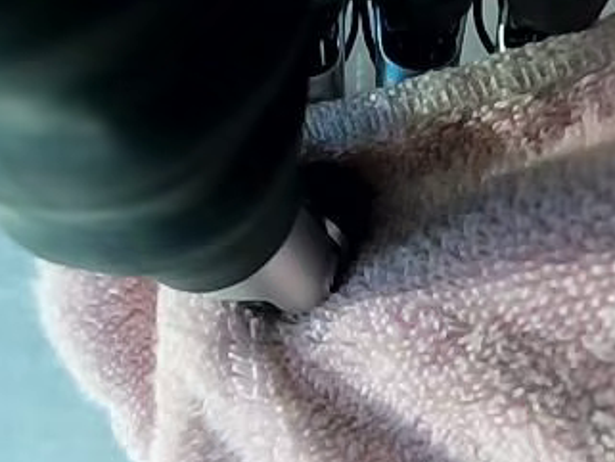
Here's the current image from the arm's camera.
I'm trying to figure out if the surface at 395,317 or the surface at 129,355 is closer to the camera. Which? -> The surface at 395,317
How far does the surface at 347,265 lie from the point of view of this shot? Measure in mm. -> 83 millimeters
Guess how far the surface at 587,131 is from the lens. Measure in mm. -> 87 millimeters
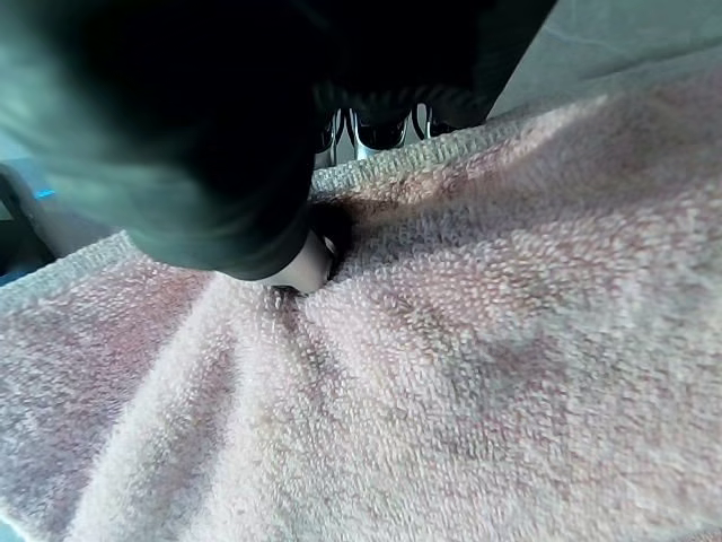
I'm trying to figure out if the surface at 540,488 or the surface at 613,81 is closer to the camera. Which? -> The surface at 540,488
How far does the surface at 445,455 lie from the point of view of this shot? Measure in mm. -> 85 millimeters
Guess how far the surface at 389,521 is from the lens. Measure in mm. -> 88 millimeters
